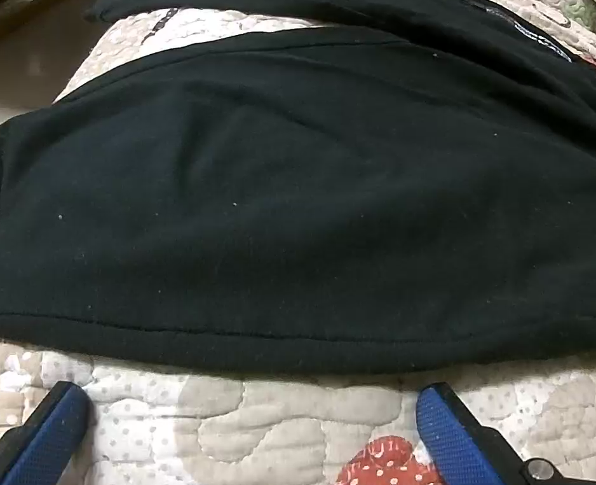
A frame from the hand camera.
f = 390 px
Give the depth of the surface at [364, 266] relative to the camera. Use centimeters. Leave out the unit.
12
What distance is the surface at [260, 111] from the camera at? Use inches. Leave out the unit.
6
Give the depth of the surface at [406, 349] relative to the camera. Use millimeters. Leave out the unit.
104
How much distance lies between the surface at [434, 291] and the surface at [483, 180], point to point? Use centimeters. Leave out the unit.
6
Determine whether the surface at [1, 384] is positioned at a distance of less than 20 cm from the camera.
Yes.
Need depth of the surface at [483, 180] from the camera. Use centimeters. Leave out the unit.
14
